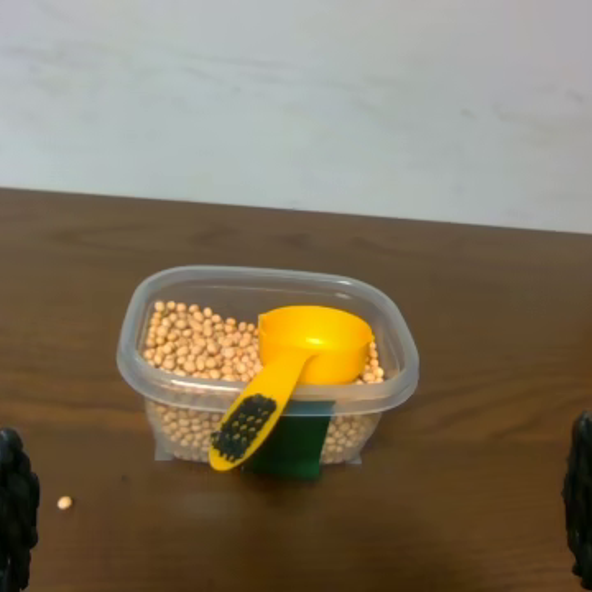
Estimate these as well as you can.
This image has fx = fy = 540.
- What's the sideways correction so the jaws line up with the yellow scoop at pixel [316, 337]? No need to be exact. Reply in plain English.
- For the yellow scoop at pixel [316, 337]: 15 millimetres to the right.
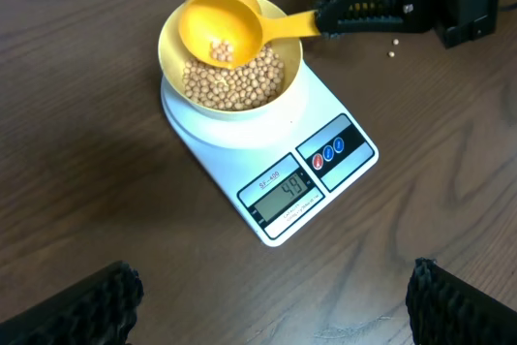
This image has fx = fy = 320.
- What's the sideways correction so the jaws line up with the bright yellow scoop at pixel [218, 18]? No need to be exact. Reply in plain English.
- For the bright yellow scoop at pixel [218, 18]: 48 millimetres to the left.
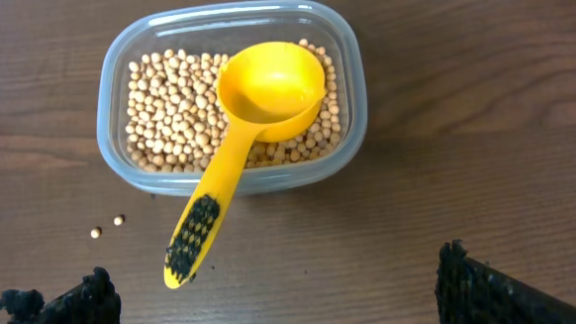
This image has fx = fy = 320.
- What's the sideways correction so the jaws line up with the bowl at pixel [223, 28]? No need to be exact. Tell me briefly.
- For the bowl at pixel [223, 28]: 29 millimetres to the left.
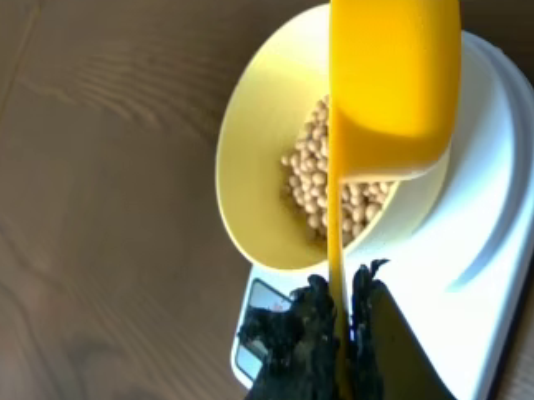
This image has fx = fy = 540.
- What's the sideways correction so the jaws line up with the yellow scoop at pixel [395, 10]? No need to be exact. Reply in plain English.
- For the yellow scoop at pixel [395, 10]: 15 millimetres to the right.
